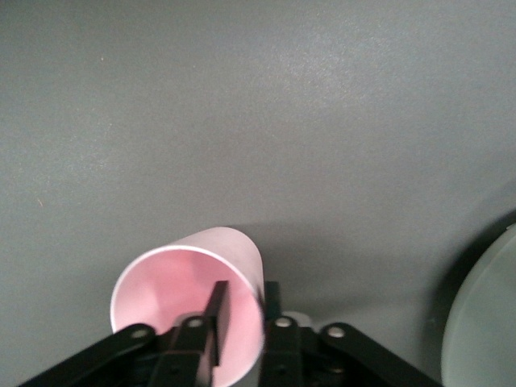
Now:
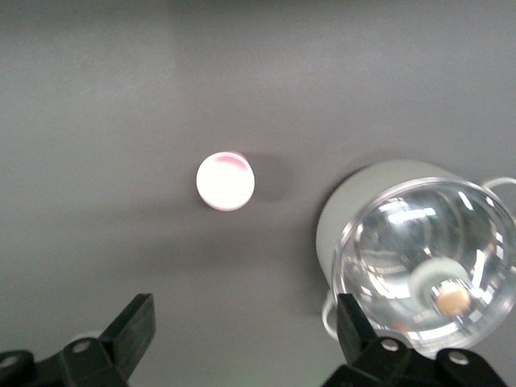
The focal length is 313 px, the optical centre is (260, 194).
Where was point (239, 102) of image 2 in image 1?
[222, 118]
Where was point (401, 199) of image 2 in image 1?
out of view
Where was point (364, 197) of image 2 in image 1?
out of view
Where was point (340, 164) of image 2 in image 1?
[460, 210]
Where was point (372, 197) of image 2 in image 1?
out of view
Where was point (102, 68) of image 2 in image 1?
out of view
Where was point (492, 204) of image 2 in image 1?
out of view
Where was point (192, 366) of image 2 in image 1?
out of view
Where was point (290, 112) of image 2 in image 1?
[331, 118]
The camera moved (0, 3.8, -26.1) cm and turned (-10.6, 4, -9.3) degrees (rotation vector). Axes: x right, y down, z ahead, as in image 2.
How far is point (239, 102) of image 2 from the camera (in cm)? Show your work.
Match in image 1: (222, 118)
Lens distortion: small
With the camera's turn undone = (222, 118) rotated by (10.6, -4, 9.3) degrees = (215, 45)
Parallax in y = 45 − 102 = -57 px
Pixels from centre = 45 − 194 = -149 px
Depth = (focal length × move down − pixels from centre × move ahead) / parallax = (313 × 3.8 − (-149) × (-26.1)) / (-57) = (1189.4 − 3888.9) / (-57) = -2699.5 / (-57) = 47.4 cm
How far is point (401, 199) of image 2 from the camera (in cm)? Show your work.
Match in image 1: out of view, so can't triangulate
Depth by eye ≈ 43.6 cm
